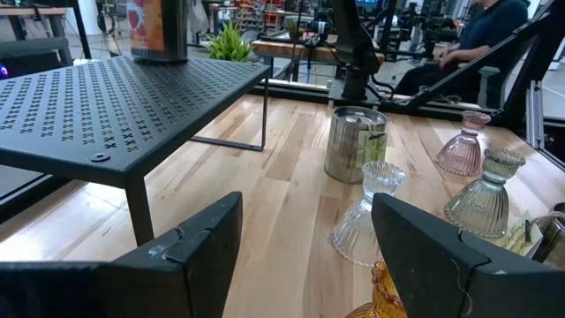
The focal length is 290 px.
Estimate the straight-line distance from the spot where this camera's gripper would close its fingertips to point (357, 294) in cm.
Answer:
19.1

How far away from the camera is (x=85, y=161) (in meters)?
0.172

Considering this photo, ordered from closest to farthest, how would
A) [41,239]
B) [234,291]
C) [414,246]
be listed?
[414,246], [234,291], [41,239]

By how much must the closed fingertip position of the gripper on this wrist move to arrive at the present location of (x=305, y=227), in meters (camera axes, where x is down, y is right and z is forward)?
(0.058, 0.014, 0.225)

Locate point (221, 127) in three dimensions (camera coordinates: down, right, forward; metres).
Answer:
(-0.068, -0.128, 0.574)

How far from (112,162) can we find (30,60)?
210.8cm

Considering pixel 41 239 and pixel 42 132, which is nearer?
pixel 42 132

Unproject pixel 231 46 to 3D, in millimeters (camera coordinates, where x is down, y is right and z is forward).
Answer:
(-262, -122, 651)

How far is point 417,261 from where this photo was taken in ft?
0.257

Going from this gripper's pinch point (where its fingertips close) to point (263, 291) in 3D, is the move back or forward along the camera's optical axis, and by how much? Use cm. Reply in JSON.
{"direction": "forward", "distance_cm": 14.7}

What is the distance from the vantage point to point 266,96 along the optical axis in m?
0.461

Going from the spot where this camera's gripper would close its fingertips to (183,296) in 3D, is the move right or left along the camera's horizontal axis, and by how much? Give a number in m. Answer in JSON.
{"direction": "left", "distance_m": 0.031}

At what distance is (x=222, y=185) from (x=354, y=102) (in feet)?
1.494

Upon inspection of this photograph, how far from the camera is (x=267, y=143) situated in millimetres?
527

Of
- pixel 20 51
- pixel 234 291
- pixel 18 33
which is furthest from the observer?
pixel 18 33

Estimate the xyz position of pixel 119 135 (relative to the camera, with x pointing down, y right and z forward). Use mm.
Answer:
(-19, -119, 205)

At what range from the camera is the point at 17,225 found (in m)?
0.307

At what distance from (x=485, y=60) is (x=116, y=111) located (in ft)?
2.522

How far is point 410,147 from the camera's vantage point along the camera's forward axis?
55.9 centimetres

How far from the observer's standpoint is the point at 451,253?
65 mm

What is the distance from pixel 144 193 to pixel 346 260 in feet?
0.680

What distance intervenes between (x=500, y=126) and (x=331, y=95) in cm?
42.5

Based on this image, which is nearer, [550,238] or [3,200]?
[550,238]

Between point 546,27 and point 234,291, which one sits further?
point 546,27

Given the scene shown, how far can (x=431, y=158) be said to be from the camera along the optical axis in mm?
520

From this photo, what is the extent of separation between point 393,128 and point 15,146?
0.631 m

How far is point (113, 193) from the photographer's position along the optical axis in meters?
0.368
